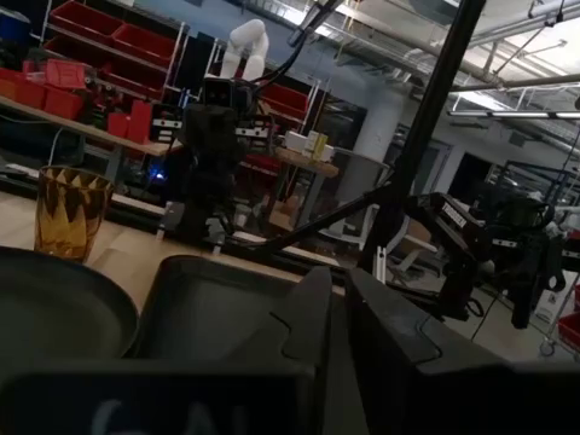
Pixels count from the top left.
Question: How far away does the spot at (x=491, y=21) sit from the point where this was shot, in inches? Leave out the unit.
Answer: 146.0

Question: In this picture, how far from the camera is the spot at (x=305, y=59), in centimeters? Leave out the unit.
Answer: 456.6

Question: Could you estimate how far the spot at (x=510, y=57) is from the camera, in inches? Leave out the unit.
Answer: 163.3

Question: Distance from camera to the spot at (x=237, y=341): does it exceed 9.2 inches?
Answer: yep

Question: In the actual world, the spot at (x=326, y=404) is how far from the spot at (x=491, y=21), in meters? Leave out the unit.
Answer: 4.357

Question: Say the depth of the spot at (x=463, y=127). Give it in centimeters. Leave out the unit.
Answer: 470.1

